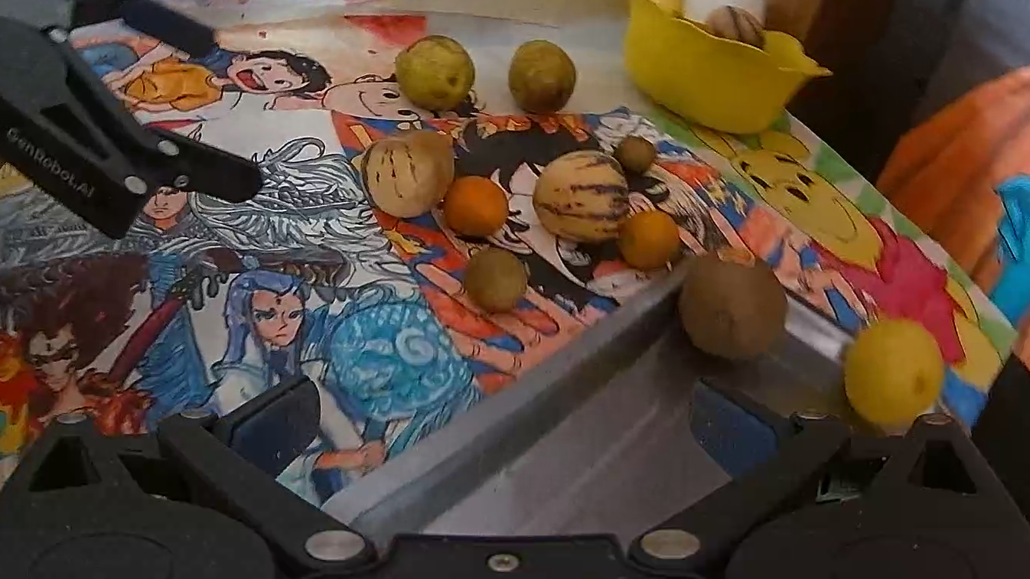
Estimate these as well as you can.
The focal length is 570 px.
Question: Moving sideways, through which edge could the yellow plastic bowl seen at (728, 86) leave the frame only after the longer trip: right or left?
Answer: Left.

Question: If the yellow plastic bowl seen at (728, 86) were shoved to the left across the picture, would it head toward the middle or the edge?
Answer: The middle.

